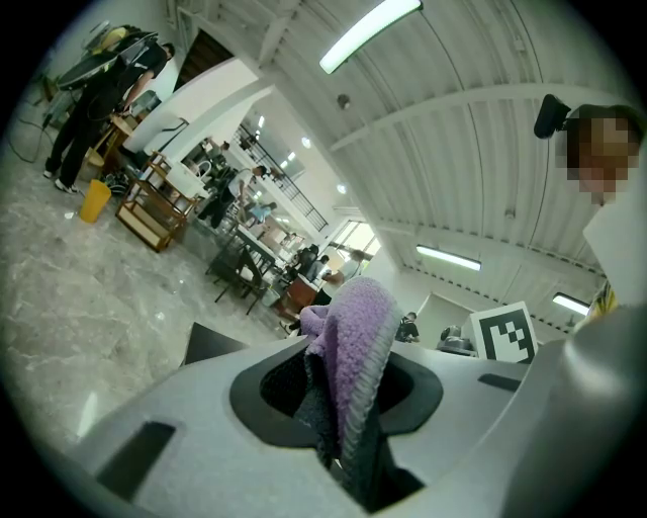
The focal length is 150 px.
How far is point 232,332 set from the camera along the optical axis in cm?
123.7

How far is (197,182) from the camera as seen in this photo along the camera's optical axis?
3.821 ft

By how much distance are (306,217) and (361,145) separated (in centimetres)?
336.1

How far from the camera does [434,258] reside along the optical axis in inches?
122.88

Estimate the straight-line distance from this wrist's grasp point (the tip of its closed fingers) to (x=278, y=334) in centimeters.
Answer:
214.5

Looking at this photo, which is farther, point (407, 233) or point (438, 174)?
point (407, 233)

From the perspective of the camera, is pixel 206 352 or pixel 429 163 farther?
pixel 429 163

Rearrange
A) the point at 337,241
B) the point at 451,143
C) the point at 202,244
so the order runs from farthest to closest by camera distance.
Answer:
1. the point at 337,241
2. the point at 202,244
3. the point at 451,143

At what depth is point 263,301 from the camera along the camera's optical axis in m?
2.37

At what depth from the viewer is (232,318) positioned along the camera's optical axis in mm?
1420

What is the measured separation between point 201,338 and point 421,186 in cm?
264.4

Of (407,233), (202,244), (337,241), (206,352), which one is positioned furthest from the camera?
(337,241)

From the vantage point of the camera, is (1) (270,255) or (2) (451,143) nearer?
(2) (451,143)

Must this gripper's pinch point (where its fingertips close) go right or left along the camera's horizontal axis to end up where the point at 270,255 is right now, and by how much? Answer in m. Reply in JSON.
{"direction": "left", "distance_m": 0.868}

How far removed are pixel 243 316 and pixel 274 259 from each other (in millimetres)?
889

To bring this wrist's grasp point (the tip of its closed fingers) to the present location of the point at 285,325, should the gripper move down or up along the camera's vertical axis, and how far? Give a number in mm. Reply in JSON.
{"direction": "down", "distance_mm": 990}

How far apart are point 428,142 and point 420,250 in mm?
1854

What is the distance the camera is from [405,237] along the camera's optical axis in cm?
328.2

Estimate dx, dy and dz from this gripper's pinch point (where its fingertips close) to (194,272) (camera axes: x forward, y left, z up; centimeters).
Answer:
(137.4, 163.8, -11.1)

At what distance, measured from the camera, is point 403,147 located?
1.63 metres

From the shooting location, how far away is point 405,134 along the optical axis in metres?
1.46

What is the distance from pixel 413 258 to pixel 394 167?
253.8cm

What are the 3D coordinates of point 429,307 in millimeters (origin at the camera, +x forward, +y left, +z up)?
(3536, -2600, -1267)

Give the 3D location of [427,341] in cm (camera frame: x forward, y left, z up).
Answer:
(312.5, -237.0, -202.4)

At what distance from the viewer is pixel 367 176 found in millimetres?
2571

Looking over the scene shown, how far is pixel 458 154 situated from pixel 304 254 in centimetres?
295.2

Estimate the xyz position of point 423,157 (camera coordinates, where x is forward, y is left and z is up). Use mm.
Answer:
(1561, -1178, 1296)
